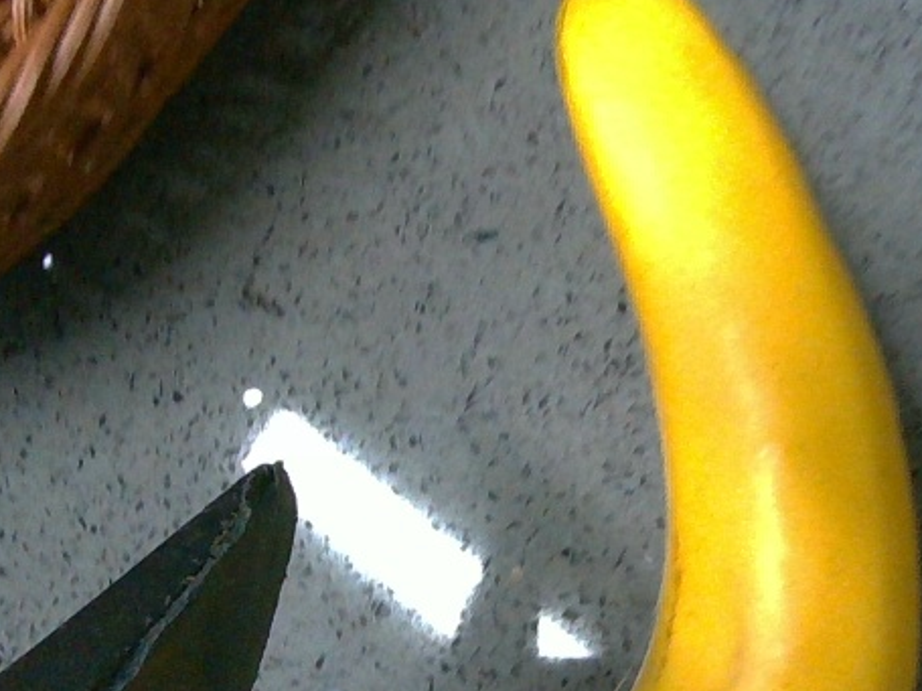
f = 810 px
To get rid of the banana located at (779, 669) with a single half-width crop, which side should I cut away, right or left?
=> Right
To slide the banana located at (779, 669) away from the centre of the photo, which side of it should I push, left or right?
=> Left
